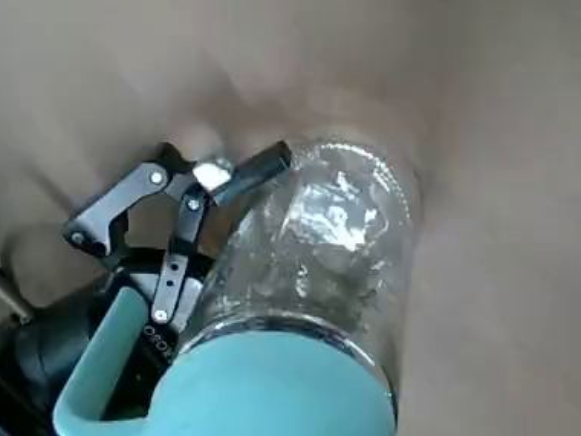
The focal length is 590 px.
The spot at pixel <413, 389> appears at a camera distance of 32.5cm.
The spot at pixel <0, 57> has a depth from the camera of 30.7cm.
Between the spot at pixel <476, 158> and the spot at pixel <0, 57>, the distance is 23.9cm.
The spot at pixel <476, 158> lies at roughly 27.7cm from the camera.
